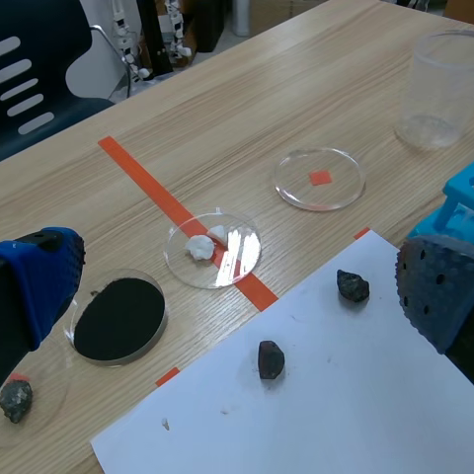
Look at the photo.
Edge to edge, how wide is the small black rock located at [354, 286], in cm? Answer: 2.3
Need depth of the small black rock located at [354, 286] from the camera. Answer in cm. Answer: 29.7
